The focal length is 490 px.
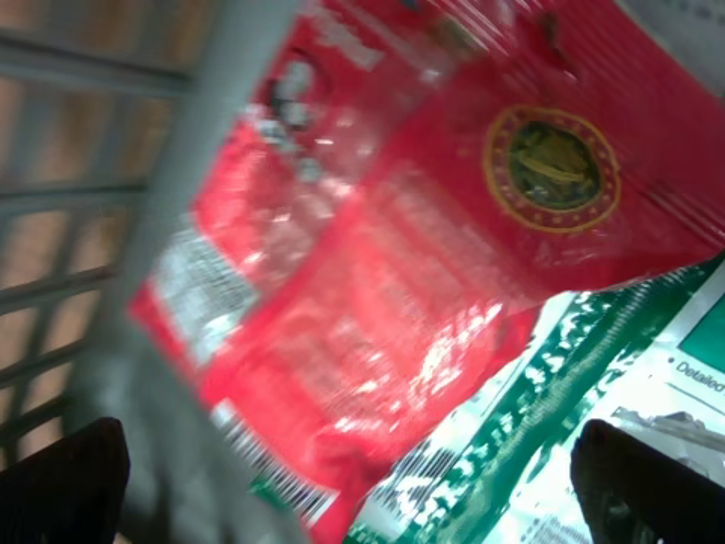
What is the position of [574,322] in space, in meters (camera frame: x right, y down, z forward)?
(0.052, 0.012, 0.121)

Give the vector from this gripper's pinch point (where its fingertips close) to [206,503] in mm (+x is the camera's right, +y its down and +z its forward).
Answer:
(-61, 63, 106)

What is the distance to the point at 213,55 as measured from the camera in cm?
13.6

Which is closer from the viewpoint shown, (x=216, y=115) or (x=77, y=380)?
(x=216, y=115)

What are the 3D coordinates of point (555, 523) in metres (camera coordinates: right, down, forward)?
(0.055, 0.072, 0.141)

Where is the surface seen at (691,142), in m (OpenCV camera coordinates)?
(0.069, -0.027, 0.105)

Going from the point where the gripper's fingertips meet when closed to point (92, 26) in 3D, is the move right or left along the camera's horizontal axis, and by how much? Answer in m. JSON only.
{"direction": "left", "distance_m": 0.054}

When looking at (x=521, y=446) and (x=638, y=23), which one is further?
(x=521, y=446)

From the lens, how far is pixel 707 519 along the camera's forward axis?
2.46 inches

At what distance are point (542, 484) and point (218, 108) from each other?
14.2 centimetres

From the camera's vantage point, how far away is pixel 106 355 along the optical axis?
7.25 inches

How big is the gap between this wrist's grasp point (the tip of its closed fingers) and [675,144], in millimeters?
93

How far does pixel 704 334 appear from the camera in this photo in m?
0.11

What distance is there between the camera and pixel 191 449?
0.640 feet

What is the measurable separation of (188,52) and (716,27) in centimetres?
12.2

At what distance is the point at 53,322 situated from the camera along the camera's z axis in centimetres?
15.5

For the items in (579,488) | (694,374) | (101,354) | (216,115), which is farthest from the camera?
(101,354)

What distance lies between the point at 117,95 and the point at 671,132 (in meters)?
0.13

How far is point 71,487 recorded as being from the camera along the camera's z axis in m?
0.08

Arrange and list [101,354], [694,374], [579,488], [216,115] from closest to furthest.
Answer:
1. [579,488]
2. [694,374]
3. [216,115]
4. [101,354]

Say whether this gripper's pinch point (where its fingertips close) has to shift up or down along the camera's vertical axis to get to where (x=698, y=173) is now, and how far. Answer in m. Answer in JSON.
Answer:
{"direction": "up", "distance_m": 0.055}

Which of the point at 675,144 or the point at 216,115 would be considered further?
the point at 216,115

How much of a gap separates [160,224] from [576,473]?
13.5 centimetres

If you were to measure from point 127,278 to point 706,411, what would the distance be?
0.17 m

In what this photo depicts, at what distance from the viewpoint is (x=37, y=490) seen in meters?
0.07

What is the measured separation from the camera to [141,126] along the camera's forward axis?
0.433ft
